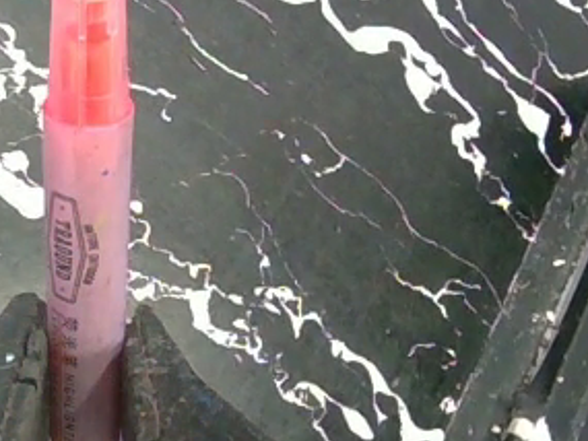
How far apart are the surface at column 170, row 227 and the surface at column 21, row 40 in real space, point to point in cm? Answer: 7.9
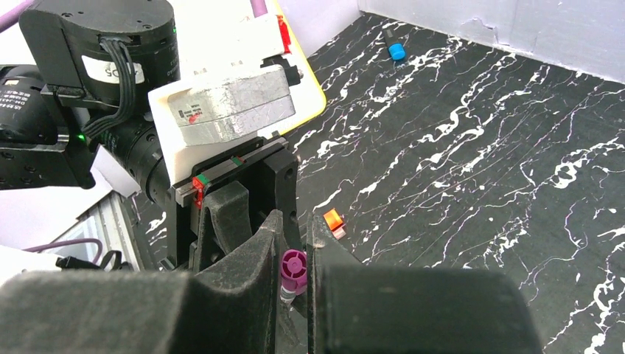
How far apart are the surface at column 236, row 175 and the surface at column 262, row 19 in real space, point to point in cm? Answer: 7.8
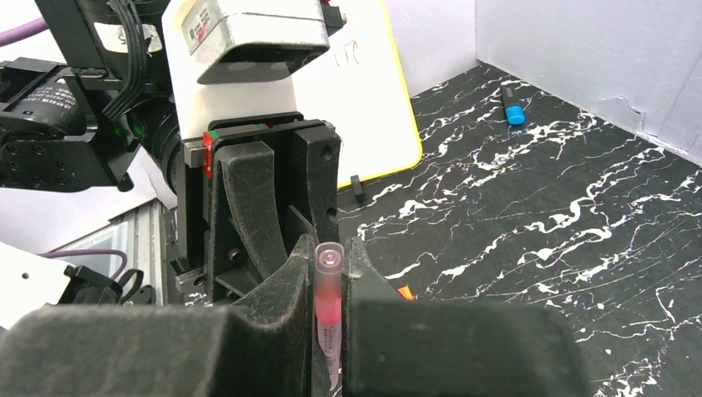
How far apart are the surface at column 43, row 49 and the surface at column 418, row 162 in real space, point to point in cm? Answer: 57.1
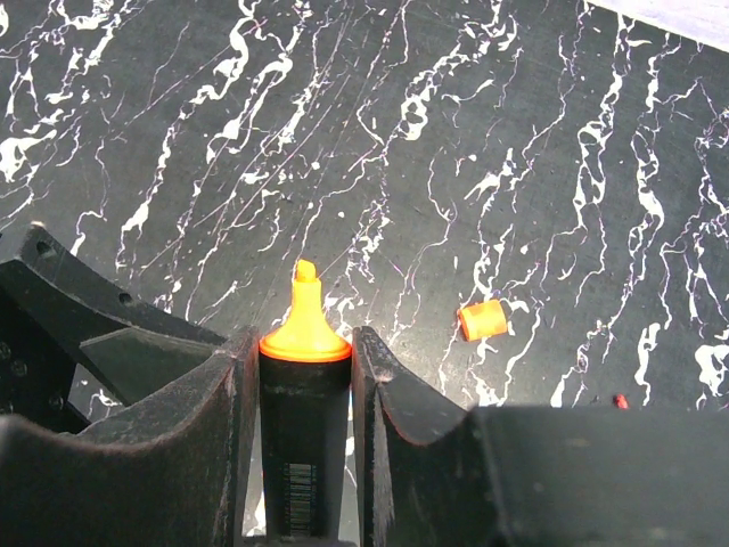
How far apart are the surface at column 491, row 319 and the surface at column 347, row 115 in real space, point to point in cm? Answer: 21.2
